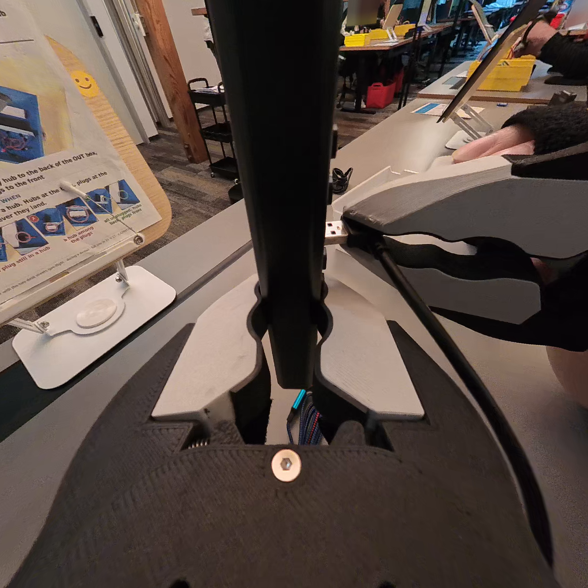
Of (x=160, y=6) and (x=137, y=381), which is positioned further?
(x=160, y=6)

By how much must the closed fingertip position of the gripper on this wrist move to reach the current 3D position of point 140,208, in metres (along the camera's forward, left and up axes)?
(0.200, 0.213, 0.110)

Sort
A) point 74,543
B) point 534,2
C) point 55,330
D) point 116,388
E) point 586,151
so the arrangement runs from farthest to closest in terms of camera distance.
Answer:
point 534,2 → point 55,330 → point 116,388 → point 586,151 → point 74,543

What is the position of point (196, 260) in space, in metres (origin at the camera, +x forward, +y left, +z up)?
(0.520, 0.206, 0.070)

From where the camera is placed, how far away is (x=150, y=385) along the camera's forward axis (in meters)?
0.070

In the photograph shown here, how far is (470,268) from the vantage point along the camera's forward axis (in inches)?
4.24

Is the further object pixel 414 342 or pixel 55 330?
pixel 55 330

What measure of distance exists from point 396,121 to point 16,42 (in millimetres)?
1330

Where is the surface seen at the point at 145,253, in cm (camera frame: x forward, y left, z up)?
(173.9, 104.6, 28.4)

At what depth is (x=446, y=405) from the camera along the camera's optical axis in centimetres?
6.5

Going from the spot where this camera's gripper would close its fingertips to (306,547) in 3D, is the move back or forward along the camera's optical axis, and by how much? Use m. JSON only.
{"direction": "back", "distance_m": 0.104}

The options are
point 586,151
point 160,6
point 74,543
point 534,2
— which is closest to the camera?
point 74,543

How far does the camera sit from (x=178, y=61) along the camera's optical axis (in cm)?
224.0

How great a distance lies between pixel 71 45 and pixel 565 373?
4451 millimetres

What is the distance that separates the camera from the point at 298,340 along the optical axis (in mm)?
113

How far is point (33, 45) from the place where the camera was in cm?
25.1

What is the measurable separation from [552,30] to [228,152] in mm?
2687

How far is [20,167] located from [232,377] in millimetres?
367

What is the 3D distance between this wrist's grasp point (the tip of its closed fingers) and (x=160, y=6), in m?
3.169

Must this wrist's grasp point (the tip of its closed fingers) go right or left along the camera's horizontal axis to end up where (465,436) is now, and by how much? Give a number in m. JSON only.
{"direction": "right", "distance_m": 0.041}

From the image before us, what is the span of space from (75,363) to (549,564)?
0.556m

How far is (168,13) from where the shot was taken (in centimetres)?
341.4

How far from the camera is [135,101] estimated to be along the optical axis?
123.85 inches

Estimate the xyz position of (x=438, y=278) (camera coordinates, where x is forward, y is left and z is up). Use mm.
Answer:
(107, -63, 7)

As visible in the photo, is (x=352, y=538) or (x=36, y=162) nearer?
(x=352, y=538)

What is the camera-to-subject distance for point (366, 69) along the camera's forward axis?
3.449m

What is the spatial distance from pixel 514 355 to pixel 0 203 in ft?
2.098
